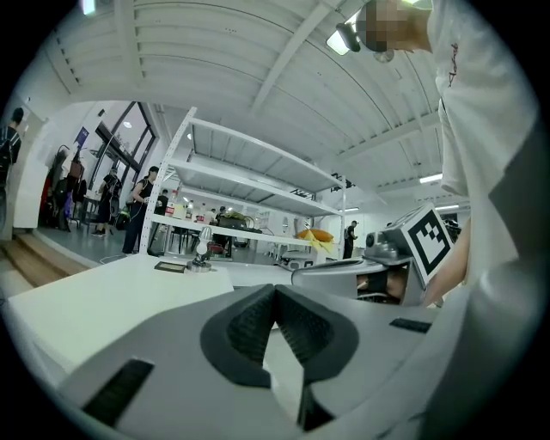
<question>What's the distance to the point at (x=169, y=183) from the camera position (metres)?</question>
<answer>around 4.50 m</answer>
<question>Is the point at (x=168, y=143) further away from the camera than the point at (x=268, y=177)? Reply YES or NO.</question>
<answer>YES</answer>
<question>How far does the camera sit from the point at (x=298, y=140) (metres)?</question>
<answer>around 2.10 m</answer>
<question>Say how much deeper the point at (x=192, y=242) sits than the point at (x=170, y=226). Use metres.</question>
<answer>around 2.39 m</answer>
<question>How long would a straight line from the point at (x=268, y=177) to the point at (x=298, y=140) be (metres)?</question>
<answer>around 1.08 m</answer>
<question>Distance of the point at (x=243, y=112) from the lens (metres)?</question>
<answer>around 1.58 m</answer>
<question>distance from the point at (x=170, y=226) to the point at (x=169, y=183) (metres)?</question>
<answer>around 5.00 m</answer>
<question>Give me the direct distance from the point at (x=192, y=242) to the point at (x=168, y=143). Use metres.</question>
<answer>around 5.17 m</answer>
